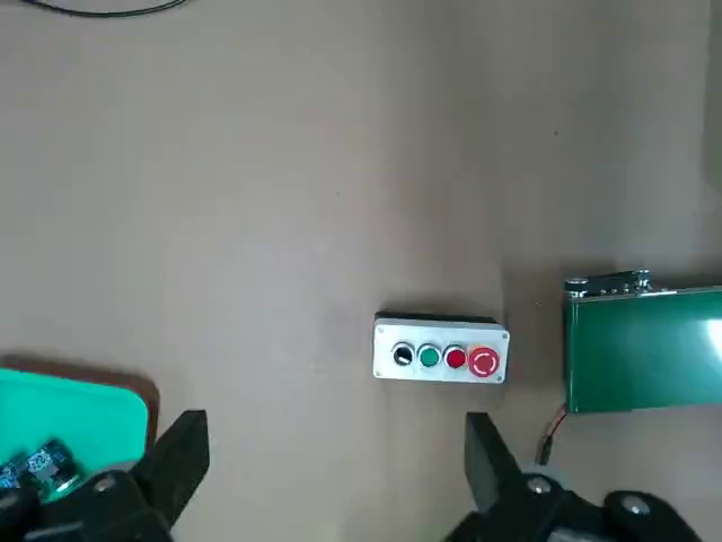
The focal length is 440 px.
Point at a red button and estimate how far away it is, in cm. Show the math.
Position in the image: (485, 364)
Opposite edges: (469, 361), (499, 361)
Size in the image = 499 - 469 = 30 px
Physical size ≈ 3.6 cm
Depth = focal length × physical size / size in the image = 440 × 3.6 / 30 = 52.8 cm
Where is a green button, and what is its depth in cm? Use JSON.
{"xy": [430, 356], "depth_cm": 54.6}
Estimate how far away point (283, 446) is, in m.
0.646
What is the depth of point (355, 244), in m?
0.600
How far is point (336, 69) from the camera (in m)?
0.564
